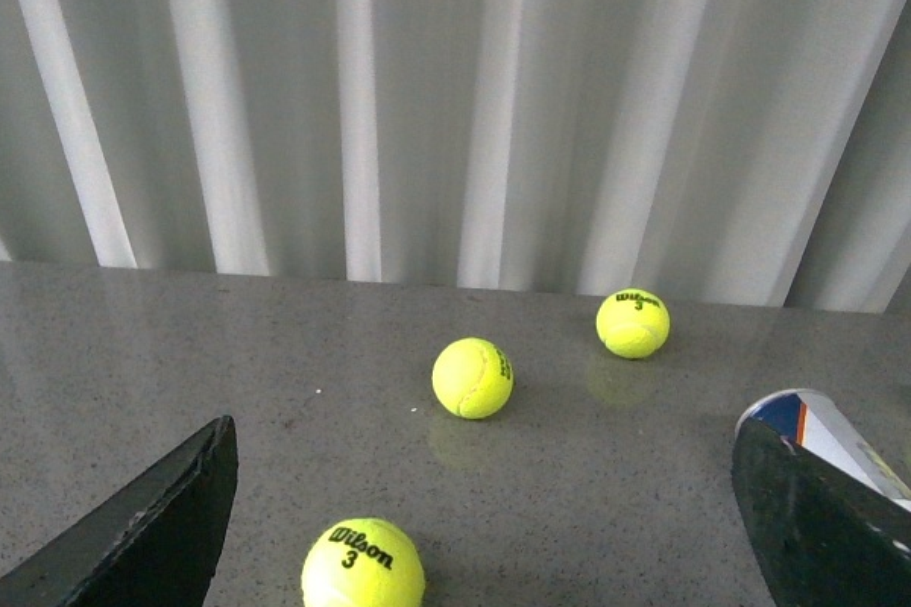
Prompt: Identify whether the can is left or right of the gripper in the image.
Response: right

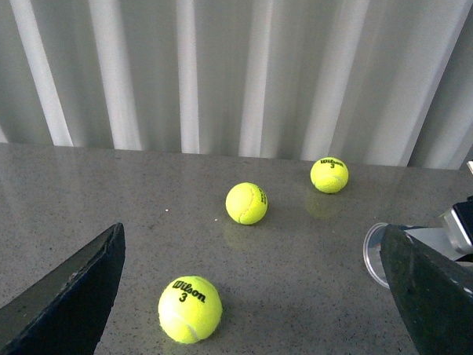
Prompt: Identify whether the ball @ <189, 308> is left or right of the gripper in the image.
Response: left

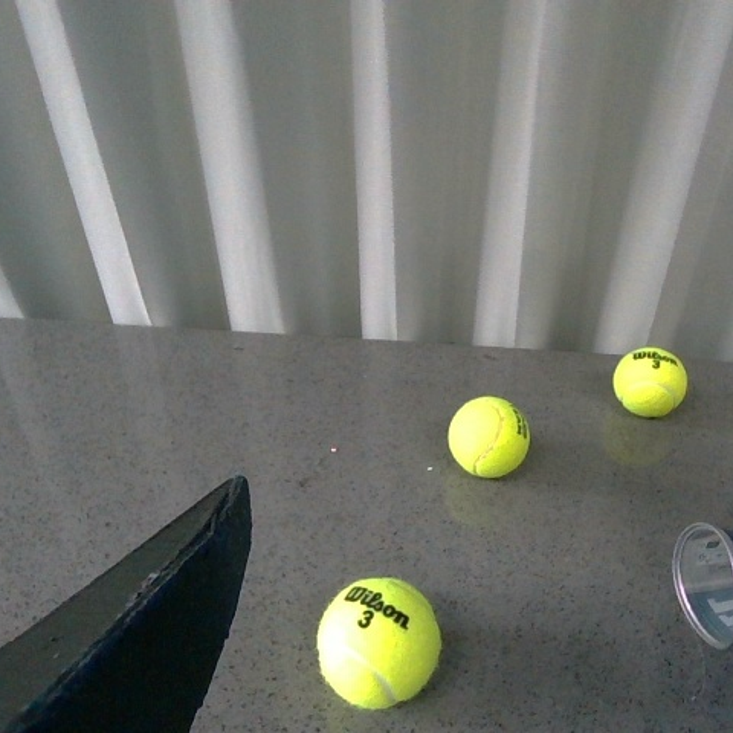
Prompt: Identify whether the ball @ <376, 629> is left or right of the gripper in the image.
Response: left

